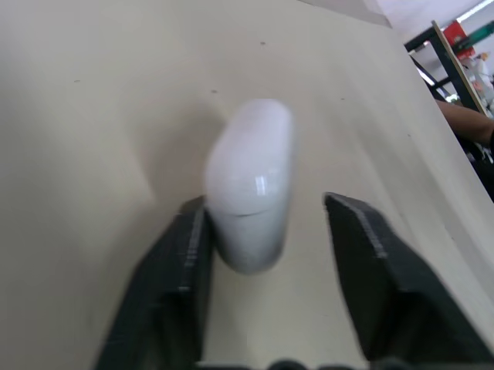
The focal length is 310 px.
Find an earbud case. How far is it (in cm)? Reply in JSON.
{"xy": [248, 186], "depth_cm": 7.7}
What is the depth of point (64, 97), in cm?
9.2
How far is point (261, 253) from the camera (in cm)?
8.6
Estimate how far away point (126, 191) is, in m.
0.090
